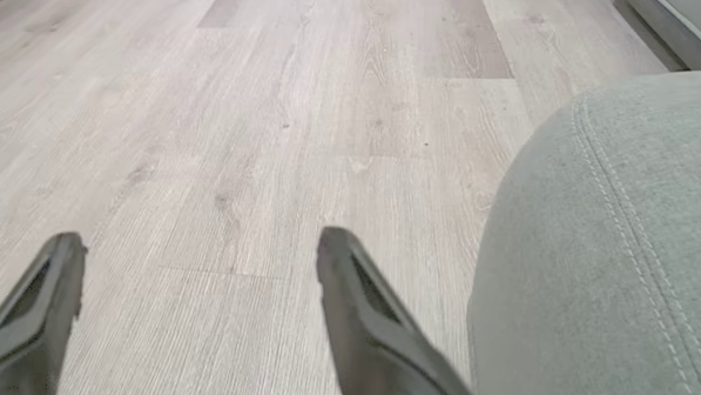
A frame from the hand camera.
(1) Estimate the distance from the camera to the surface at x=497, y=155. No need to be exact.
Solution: From where the picture was taken, the surface at x=497, y=155 is about 100 centimeters away.
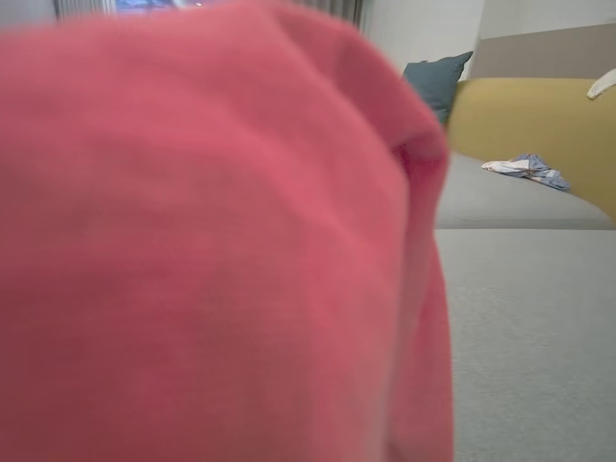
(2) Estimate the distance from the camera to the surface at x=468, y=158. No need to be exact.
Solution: From where the picture was taken, the surface at x=468, y=158 is about 124 centimeters away.
